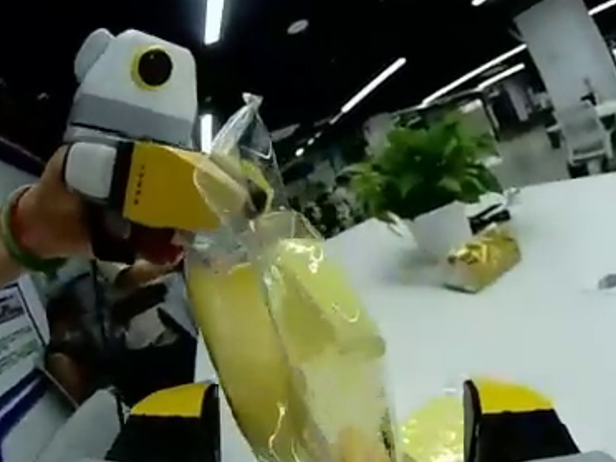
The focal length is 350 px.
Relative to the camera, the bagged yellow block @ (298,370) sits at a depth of 8.2 centimetres.
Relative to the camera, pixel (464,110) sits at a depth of 489.7 centimetres.
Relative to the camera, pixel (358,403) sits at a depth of 7.9 centimetres.
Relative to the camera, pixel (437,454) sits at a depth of 22.8 centimetres.
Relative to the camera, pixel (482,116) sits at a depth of 476.5 centimetres.
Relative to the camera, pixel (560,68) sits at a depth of 378.6 centimetres.
